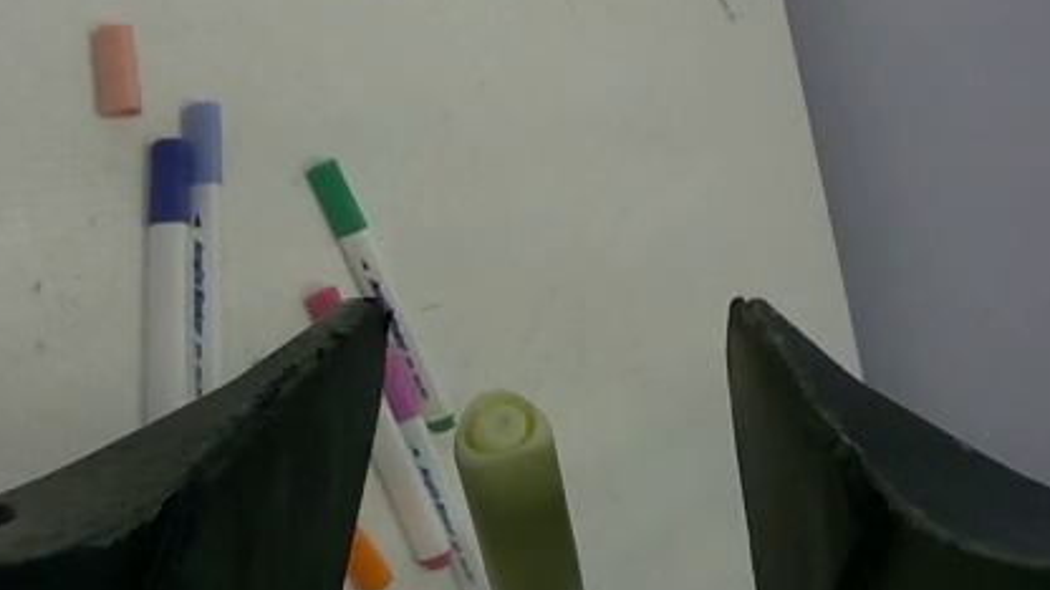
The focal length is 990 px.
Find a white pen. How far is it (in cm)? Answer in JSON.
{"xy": [198, 119], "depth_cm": 35.3}
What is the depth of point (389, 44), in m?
0.439
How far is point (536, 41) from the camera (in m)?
0.518
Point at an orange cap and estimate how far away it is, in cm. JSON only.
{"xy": [114, 64], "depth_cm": 33.1}
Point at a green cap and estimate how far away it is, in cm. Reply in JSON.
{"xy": [344, 220], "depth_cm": 39.3}
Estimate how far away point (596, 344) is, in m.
0.507
